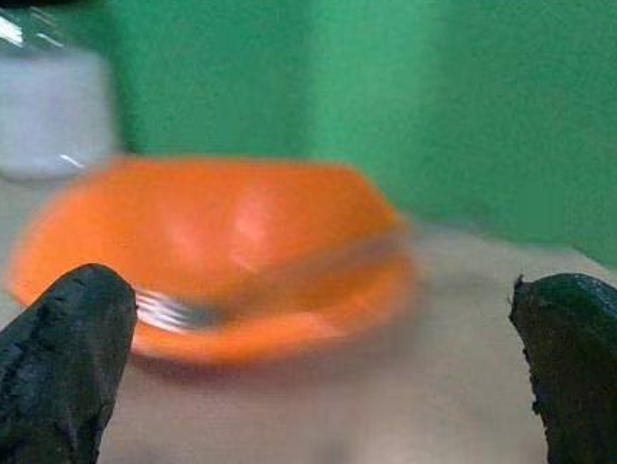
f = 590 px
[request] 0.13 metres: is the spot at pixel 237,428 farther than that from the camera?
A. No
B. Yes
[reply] B
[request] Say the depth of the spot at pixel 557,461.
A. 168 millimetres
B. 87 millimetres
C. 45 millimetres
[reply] B
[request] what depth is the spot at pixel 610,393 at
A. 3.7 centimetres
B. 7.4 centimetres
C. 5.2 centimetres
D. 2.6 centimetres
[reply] B
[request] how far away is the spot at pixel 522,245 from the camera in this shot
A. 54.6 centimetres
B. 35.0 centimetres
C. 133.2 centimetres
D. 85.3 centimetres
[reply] B
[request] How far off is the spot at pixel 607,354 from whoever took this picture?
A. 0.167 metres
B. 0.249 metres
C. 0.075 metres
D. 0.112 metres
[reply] C
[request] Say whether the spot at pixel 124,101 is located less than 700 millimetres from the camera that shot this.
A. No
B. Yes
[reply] B
